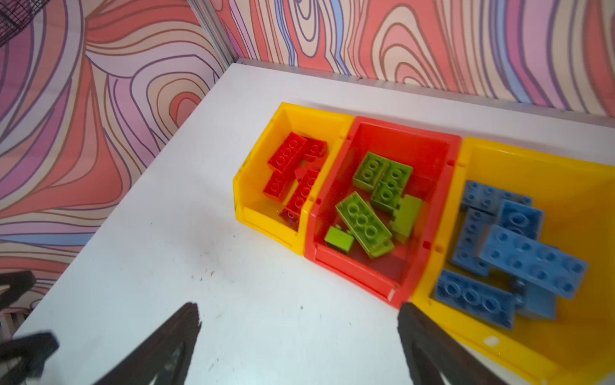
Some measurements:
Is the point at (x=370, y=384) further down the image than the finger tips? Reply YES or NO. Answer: YES
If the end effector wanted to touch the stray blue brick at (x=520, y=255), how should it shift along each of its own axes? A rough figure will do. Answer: right: 20 centimeters, down: 4 centimeters and forward: 8 centimeters
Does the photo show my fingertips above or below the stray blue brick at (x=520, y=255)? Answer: below
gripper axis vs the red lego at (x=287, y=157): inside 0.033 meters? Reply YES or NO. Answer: YES
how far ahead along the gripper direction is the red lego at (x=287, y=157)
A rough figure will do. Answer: 26 centimeters
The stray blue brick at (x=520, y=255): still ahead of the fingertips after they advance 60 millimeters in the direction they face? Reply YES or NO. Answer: YES
